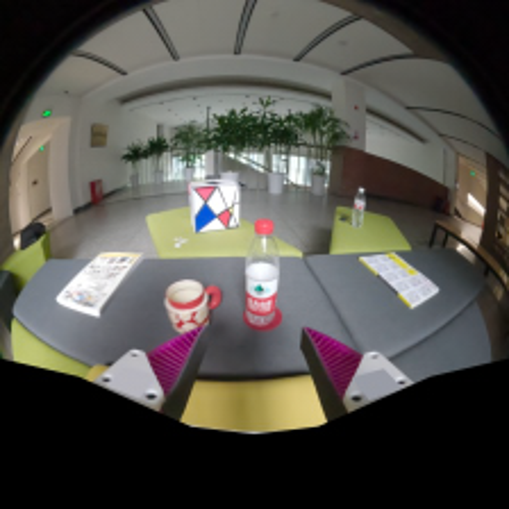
farthest of the small bottle seen at <262, 262> and the red coaster seen at <278, 316>: The red coaster.
object width the small bottle seen at <262, 262>: 0.059 meters.
